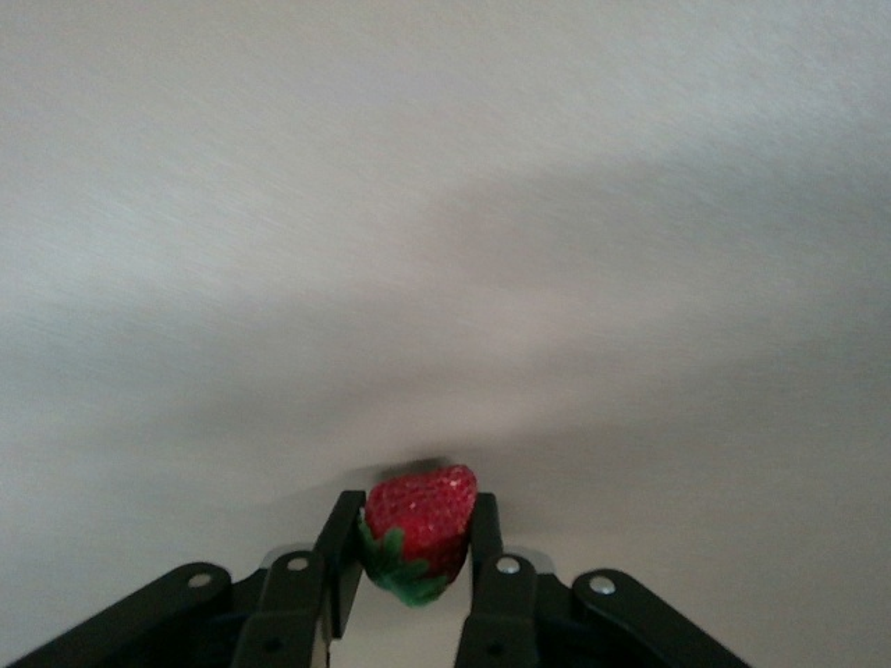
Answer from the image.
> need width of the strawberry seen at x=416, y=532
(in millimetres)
29 mm.
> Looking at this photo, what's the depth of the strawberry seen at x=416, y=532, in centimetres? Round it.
13 cm.
